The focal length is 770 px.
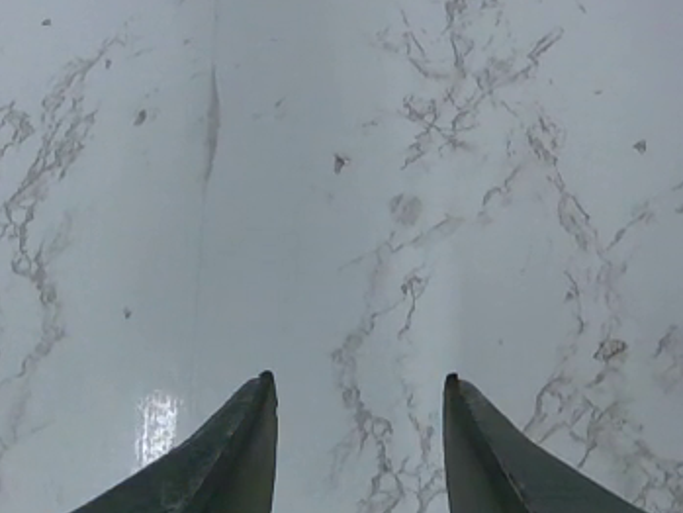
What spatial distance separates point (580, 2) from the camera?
1.032ft

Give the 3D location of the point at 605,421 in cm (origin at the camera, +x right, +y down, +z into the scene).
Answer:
(10.0, 6.3, 28.3)

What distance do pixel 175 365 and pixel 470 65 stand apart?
0.168 m

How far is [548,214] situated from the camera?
0.981 feet

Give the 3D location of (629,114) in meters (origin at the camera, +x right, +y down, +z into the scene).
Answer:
(0.116, -0.057, 0.305)

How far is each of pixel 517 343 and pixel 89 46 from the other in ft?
0.699

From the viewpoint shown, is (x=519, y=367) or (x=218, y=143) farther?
(x=218, y=143)

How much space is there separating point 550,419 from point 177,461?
0.210 metres

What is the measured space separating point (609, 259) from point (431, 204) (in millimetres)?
73

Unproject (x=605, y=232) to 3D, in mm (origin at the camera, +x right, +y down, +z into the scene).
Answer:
(104, -10, 296)

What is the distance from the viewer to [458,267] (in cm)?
29.7

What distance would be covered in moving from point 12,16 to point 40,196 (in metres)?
0.080

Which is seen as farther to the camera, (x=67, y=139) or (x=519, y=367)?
(x=67, y=139)

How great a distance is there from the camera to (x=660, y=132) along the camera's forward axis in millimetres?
302

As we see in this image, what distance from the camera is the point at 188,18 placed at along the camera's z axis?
0.324 metres

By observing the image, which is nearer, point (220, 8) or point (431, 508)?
point (431, 508)

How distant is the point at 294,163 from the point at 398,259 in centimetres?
5.7

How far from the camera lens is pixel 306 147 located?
12.22 inches

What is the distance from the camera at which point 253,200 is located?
30.8 cm

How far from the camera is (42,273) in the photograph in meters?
0.308

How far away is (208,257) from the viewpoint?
304mm
